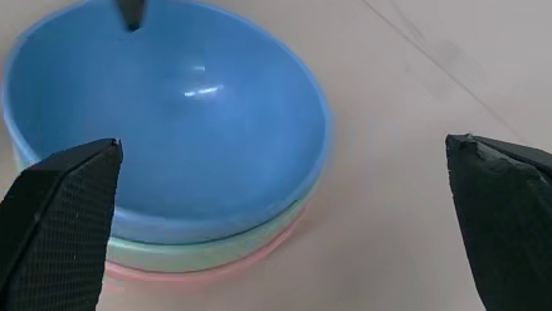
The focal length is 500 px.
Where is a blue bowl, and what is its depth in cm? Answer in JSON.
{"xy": [218, 117], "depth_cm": 26.2}
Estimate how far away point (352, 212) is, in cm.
25.2
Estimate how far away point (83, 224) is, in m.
0.080
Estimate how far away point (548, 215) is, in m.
0.067
